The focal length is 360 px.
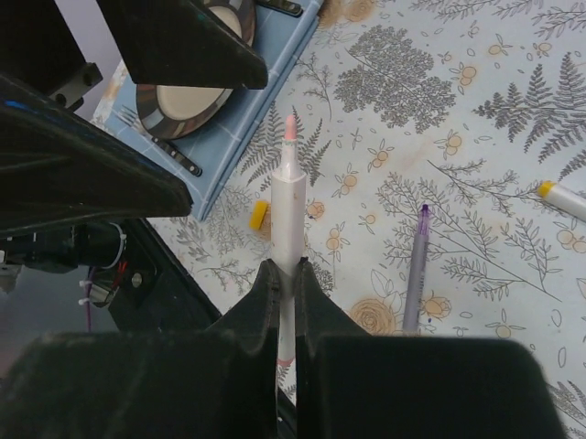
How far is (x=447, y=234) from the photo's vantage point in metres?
0.282

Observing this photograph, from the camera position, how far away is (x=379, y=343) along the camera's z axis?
0.034 meters

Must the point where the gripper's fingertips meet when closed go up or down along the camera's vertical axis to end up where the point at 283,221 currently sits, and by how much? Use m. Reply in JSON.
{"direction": "up", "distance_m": 0.020}

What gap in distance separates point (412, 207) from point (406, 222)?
14 mm

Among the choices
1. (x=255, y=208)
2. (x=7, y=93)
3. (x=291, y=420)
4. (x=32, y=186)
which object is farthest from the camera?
(x=255, y=208)

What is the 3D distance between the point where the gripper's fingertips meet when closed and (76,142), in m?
0.088

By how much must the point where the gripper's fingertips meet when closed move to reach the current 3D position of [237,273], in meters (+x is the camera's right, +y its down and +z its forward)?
(-0.059, 0.036, 0.242)

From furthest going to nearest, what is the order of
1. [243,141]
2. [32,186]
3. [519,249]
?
1. [243,141]
2. [519,249]
3. [32,186]

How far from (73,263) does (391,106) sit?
1.355 ft

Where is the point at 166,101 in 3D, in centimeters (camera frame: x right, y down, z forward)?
(-17.7, -17.0, 49.7)

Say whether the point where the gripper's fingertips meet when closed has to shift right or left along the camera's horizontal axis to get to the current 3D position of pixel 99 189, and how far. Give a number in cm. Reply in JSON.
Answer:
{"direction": "left", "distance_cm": 5.9}

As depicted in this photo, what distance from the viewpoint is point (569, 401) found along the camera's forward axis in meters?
0.225

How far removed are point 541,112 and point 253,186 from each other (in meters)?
0.270

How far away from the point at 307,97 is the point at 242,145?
91 mm

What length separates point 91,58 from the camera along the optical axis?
623 millimetres

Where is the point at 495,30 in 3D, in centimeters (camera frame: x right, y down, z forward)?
(16.5, -15.7, 28.9)

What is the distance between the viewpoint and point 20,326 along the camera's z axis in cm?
65.8

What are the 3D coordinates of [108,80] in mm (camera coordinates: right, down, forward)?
(-339, -262, 654)

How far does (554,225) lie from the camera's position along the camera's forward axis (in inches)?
9.64

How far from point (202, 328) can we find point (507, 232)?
317 mm

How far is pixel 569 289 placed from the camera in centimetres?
23.4

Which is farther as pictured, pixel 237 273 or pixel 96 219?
pixel 237 273

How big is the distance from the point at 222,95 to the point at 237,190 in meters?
0.119

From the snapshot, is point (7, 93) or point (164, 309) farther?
point (164, 309)

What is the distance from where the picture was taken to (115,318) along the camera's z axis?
0.499m

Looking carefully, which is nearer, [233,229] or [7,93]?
[7,93]

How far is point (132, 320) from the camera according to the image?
478mm
